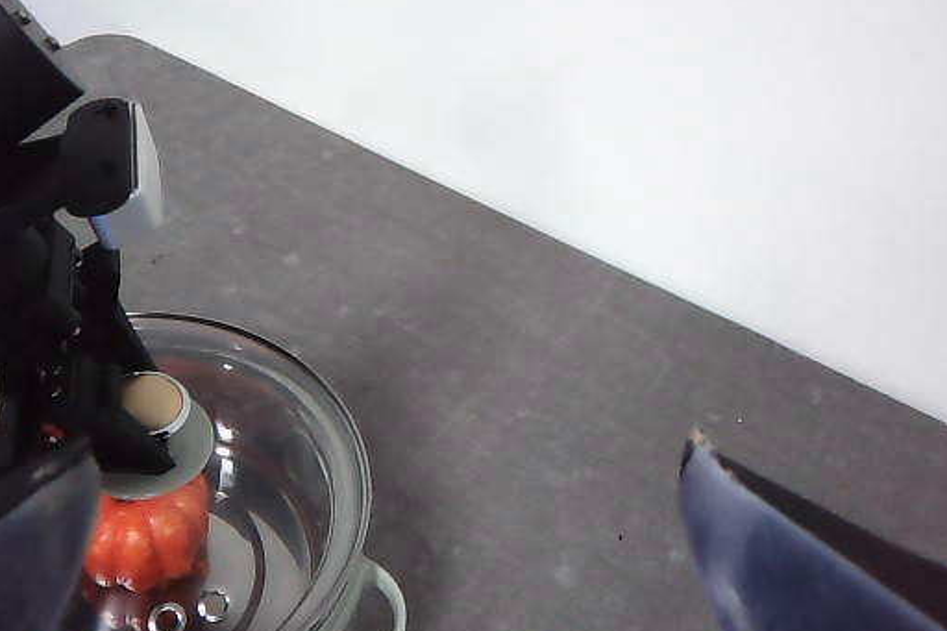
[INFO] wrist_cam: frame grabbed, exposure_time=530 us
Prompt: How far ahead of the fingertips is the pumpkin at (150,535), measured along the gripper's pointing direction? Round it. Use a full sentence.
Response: Along the gripper's pointing direction, the pumpkin at (150,535) lies ahead of the fingertips by 26cm.

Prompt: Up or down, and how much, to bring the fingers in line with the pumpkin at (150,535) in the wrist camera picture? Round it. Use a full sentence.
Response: In the gripper frame, the vertical correction needed to align with the pumpkin at (150,535) is 21cm down.

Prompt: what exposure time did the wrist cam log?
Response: The wrist cam logged an exposure time of 530 us.

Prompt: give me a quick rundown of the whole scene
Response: A clear round container with a handle sits on a grey tabletop, with a shiny orange-red ribbed object inside it. Black robot arm parts reach in from the left, and blue gripper fingers show at the lower left and right edges. Beyond the table edge the background is plain white.

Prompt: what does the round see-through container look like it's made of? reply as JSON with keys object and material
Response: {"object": "round see-through container", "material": "glass"}

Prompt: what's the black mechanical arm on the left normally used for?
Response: gripping and moving objects

